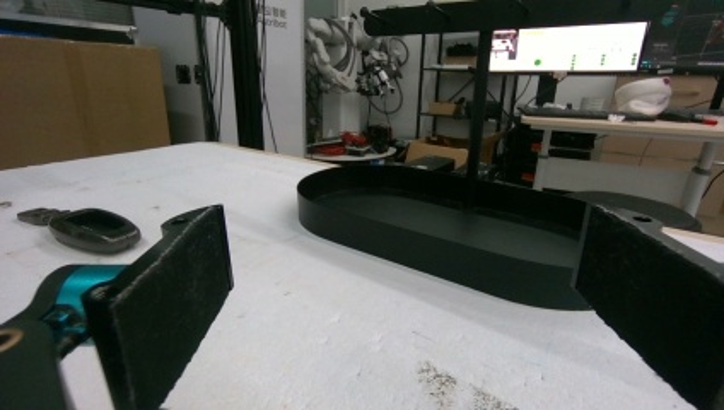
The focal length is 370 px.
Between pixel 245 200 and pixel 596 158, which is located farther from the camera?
pixel 596 158

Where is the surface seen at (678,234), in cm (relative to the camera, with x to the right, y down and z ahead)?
(33.0, 3.2, 38.3)

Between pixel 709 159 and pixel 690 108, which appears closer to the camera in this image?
pixel 709 159

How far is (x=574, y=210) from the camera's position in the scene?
0.336 m

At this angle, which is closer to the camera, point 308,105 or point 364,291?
point 364,291

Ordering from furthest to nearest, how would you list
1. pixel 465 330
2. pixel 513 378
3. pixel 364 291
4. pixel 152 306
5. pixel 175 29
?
pixel 175 29
pixel 364 291
pixel 465 330
pixel 513 378
pixel 152 306

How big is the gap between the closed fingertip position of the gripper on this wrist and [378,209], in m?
0.274

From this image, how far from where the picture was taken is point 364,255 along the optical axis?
289 mm

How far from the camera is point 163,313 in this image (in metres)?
0.067

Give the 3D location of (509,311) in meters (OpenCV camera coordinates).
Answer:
(0.089, 0.065, 0.224)

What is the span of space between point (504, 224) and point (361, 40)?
9.453 ft

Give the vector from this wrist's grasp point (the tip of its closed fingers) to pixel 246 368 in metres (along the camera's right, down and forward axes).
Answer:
(-0.064, 0.072, 0.065)

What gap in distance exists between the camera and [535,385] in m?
0.170

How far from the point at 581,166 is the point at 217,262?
1902 mm

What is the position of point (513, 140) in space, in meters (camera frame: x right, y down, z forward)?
(1.067, -0.447, 2.610)

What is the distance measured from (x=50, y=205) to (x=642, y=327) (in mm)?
488

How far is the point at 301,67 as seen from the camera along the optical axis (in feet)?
8.222

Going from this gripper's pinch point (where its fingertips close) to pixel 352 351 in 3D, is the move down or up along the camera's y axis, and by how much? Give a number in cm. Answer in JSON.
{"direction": "down", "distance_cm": 6.8}

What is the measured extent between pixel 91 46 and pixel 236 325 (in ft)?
6.777

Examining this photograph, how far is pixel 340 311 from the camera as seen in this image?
8.70 inches

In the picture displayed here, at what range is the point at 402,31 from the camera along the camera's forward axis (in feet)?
1.165

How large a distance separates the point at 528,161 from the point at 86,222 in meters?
2.701

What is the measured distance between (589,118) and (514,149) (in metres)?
1.323

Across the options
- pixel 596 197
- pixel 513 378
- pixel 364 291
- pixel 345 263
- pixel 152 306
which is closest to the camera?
pixel 152 306

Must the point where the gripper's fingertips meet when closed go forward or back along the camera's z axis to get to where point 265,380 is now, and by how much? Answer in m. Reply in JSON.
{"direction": "forward", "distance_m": 0.059}

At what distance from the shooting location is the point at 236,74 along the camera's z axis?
1.453 metres

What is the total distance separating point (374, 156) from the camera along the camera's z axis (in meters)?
3.135
